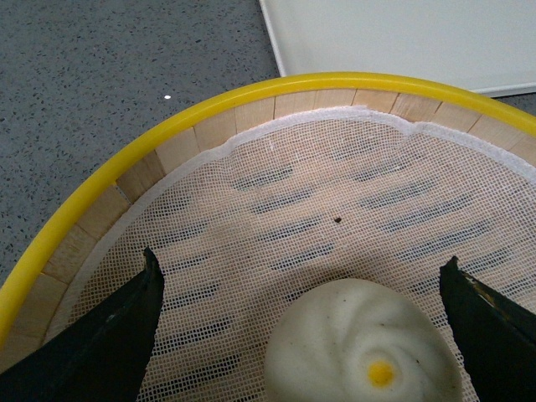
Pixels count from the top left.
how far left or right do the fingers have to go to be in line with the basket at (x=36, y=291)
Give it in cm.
7.5 left

